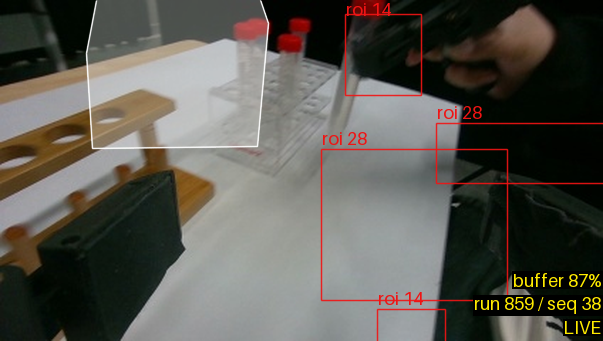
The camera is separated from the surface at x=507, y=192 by 79 mm.
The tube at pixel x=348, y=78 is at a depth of 234 mm.
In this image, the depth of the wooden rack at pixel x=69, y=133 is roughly 197 mm.
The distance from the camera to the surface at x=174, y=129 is 364 mm.
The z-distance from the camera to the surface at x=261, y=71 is 328 mm.
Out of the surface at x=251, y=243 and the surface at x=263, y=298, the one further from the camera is the surface at x=251, y=243.
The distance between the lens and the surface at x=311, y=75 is 366 mm.
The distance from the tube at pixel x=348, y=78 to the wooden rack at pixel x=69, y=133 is 194 mm.
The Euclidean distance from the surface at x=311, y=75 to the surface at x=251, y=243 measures 215 mm.
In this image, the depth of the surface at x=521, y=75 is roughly 254 mm.
